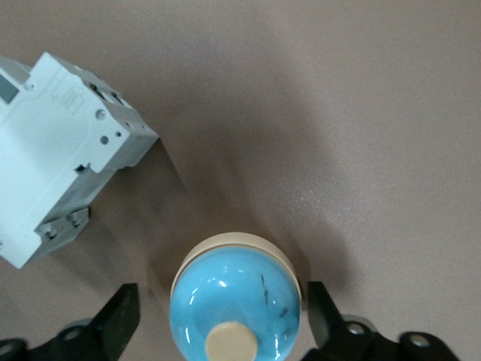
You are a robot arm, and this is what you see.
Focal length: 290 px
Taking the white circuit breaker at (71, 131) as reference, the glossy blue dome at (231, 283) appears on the right side in the photo.
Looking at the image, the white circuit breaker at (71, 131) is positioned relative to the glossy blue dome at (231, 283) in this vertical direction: up.
